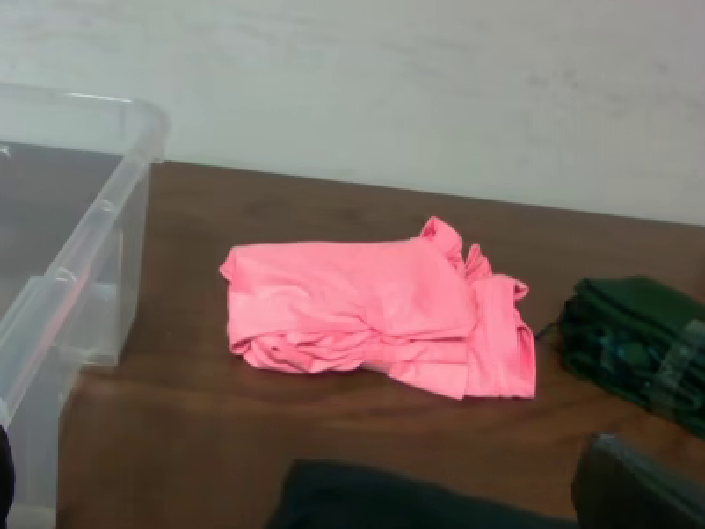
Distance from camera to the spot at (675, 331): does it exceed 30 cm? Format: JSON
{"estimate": true}

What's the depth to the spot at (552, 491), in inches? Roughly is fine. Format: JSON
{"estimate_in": 12}

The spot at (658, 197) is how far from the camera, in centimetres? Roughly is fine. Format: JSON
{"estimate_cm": 68}

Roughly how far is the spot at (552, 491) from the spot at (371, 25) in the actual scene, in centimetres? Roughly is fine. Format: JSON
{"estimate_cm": 43}

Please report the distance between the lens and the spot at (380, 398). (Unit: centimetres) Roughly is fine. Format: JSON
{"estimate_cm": 35}

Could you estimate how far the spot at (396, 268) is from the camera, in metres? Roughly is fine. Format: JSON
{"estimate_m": 0.39}

